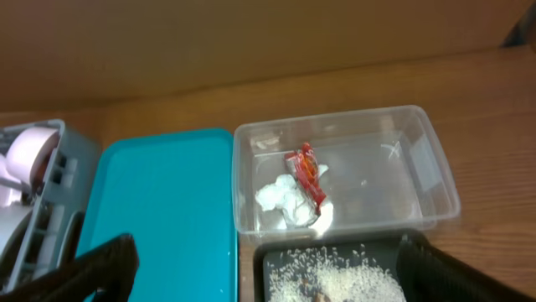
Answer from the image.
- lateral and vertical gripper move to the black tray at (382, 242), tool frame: Right 19.0 cm; down 25.1 cm
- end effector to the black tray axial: 27.1 cm
